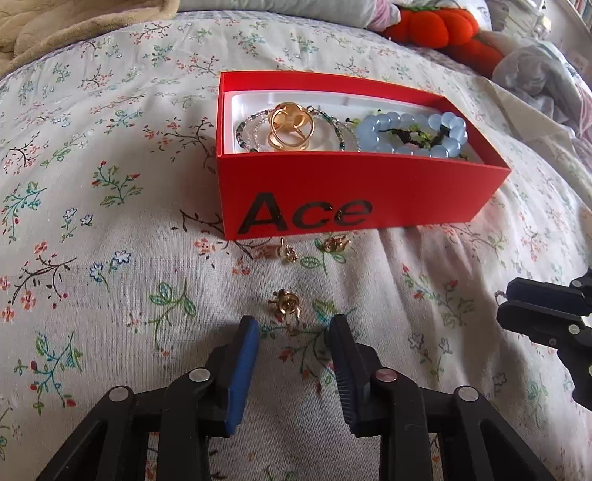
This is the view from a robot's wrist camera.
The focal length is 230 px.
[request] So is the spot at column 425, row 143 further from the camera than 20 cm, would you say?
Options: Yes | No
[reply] No
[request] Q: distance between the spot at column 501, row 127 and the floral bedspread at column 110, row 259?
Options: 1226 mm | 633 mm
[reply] 633 mm
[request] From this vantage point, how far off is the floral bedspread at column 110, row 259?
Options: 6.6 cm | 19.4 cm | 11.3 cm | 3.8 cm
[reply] 11.3 cm
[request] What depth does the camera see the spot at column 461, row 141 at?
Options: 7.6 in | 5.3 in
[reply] 5.3 in
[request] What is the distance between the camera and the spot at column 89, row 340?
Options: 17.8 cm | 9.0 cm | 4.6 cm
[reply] 9.0 cm
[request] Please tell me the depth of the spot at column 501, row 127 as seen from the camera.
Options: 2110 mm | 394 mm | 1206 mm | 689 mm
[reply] 394 mm
